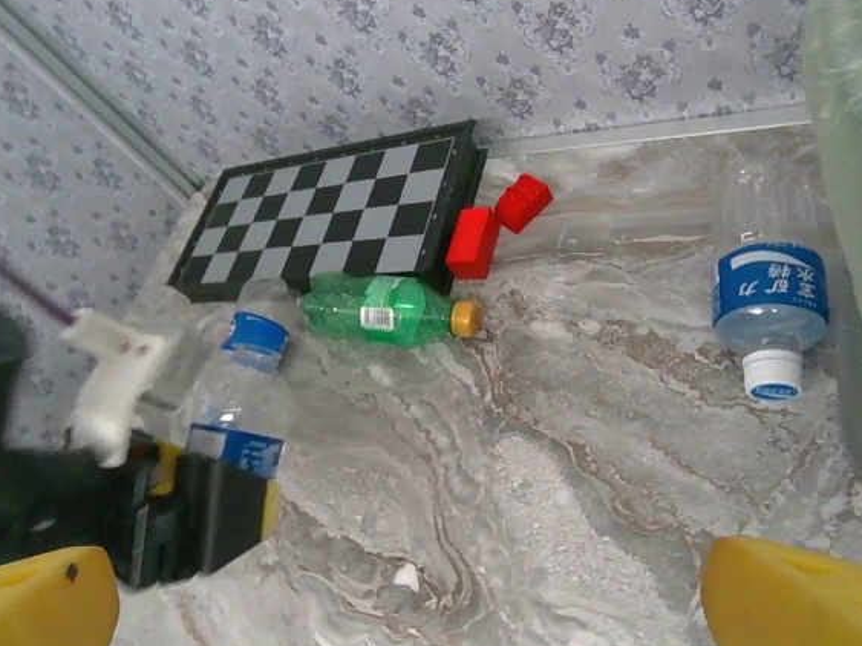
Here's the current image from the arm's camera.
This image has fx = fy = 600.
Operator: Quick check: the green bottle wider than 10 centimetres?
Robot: no
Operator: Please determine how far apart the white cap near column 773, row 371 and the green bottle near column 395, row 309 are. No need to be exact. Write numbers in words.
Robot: twenty-seven centimetres
